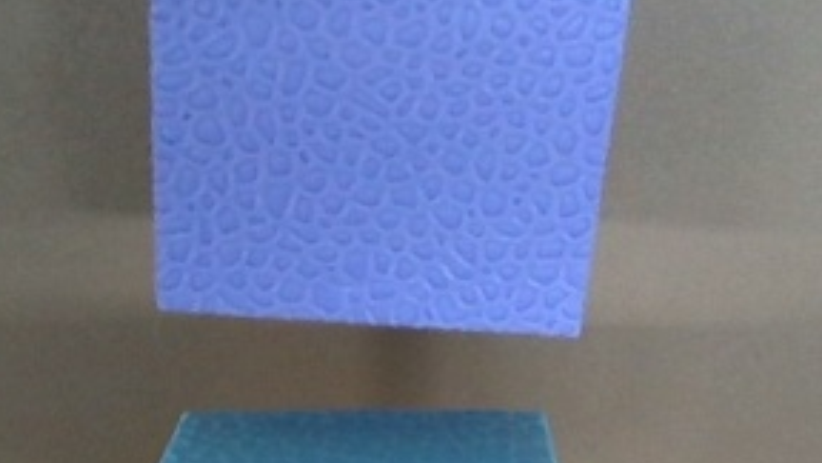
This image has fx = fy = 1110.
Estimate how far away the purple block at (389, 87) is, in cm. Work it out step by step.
True size: about 5.8 cm
Opposite edges: (151, 73), (613, 102)
Apparent size = sqrt((613 - 151)^2 + (102 - 73)^2) = 463 px
Depth = focal length * true size / apparent size = 1110 * 5.8 / 463 = 13.9 cm
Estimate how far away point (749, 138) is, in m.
0.20
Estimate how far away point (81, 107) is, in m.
0.20
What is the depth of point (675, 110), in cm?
20.2
